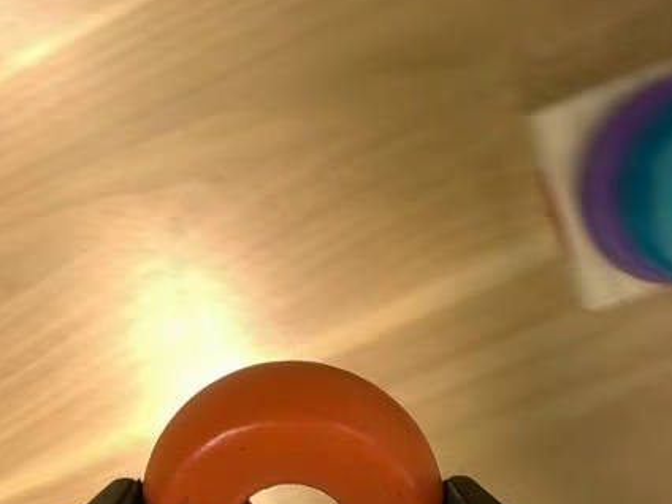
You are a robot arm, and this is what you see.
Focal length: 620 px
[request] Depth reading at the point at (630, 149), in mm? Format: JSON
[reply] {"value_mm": 219}
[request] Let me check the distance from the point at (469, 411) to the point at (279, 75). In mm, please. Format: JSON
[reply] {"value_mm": 170}
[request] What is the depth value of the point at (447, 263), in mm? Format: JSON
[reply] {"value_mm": 272}
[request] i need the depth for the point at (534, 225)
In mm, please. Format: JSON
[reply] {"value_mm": 272}
